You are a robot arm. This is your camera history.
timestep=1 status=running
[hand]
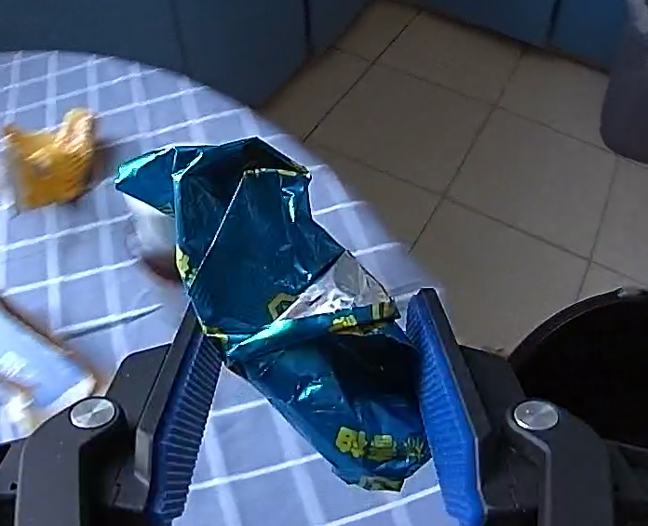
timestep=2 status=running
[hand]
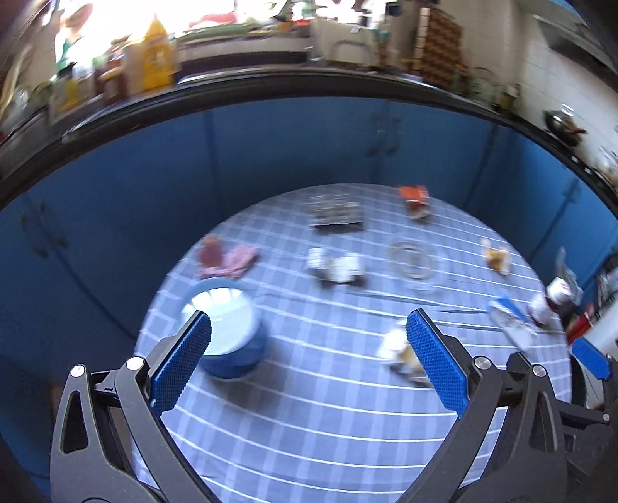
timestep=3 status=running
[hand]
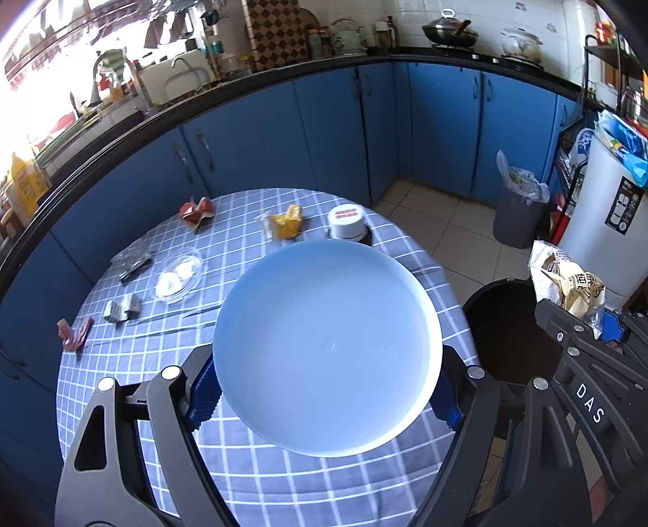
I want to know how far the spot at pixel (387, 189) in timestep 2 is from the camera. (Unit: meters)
The estimated depth of the spot at pixel (387, 189) in timestep 2 from the camera is 0.40 m.
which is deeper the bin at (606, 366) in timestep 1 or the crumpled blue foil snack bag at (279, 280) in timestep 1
Checking the bin at (606, 366) in timestep 1 against the crumpled blue foil snack bag at (279, 280) in timestep 1, the farther from the camera turns out to be the bin.
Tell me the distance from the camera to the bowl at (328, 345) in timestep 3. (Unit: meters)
The depth at the bowl at (328, 345) in timestep 3 is 0.07 m.
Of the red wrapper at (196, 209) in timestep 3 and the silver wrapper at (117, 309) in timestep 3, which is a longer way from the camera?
Of the two, the red wrapper at (196, 209) in timestep 3 and the silver wrapper at (117, 309) in timestep 3, the farther is the red wrapper.
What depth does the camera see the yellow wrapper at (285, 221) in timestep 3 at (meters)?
The z-distance from the camera to the yellow wrapper at (285, 221) in timestep 3 is 0.30 m.
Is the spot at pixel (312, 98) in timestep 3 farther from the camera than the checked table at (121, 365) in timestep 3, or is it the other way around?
Of the pair the spot at pixel (312, 98) in timestep 3 and the checked table at (121, 365) in timestep 3, the one farther out is the spot at pixel (312, 98) in timestep 3.
